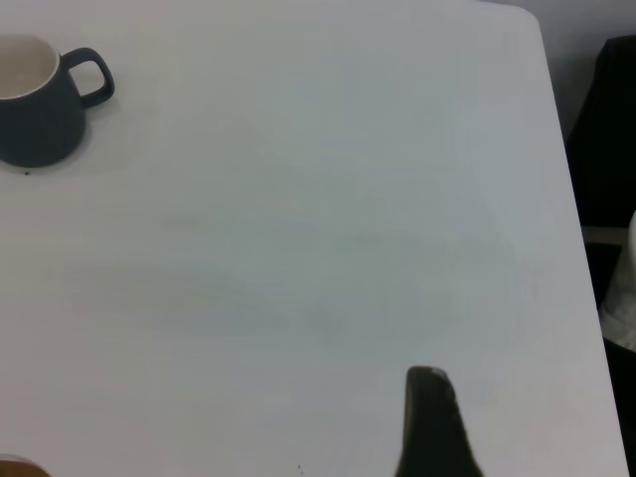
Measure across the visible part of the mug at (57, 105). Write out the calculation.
True size ≈ 9.6 cm
Edge pixels: (57, 52), (57, 161)
Size in pixels = 161 - 52 = 109 px
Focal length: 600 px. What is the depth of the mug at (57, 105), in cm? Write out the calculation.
Depth = focal length · true size / size in pixels = 600 · 9.6 / 109 = 52.8 cm
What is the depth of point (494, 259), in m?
0.54
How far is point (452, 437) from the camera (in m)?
0.10
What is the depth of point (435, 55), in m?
0.66
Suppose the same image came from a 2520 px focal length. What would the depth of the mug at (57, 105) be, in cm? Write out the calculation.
Depth = focal length · true size / size in pixels = 2520 · 9.6 / 109 = 221.9 cm
